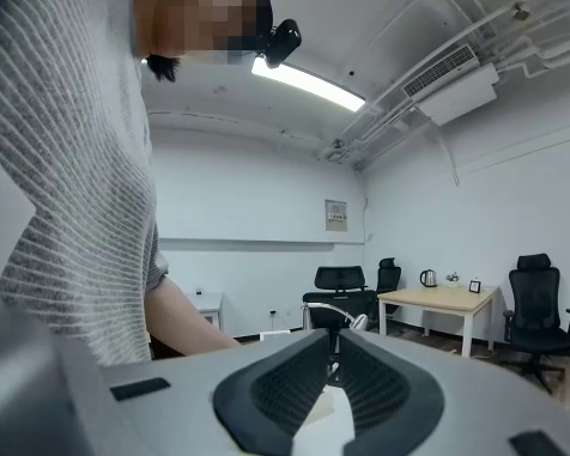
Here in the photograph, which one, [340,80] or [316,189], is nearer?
[340,80]

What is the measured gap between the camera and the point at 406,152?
254.3 centimetres

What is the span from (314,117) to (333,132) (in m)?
0.493

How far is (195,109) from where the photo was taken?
8.049 ft

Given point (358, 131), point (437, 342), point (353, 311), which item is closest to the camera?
point (353, 311)

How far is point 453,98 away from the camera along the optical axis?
1.274m

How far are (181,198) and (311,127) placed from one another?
2325mm

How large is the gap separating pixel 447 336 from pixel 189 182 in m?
4.267

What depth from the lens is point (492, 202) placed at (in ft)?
4.031

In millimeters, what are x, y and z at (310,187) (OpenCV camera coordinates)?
(454, -750, 3267)

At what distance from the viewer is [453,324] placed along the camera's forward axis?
58.77 inches

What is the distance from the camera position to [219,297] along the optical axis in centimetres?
224.0

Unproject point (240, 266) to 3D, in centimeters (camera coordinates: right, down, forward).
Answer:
(-68.7, 56.7, 272.5)

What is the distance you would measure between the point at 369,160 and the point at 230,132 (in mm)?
2687

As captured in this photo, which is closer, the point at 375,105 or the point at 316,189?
the point at 375,105

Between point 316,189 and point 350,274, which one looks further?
point 316,189

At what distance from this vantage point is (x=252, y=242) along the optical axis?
2833mm

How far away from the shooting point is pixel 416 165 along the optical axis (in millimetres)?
2357

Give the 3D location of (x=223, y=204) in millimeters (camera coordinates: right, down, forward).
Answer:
(-928, -361, 2746)

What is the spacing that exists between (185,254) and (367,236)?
3235 millimetres

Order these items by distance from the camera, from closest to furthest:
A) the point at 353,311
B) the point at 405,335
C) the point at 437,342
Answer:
1. the point at 353,311
2. the point at 437,342
3. the point at 405,335

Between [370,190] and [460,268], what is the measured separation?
2.285 meters

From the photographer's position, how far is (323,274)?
4.357 ft
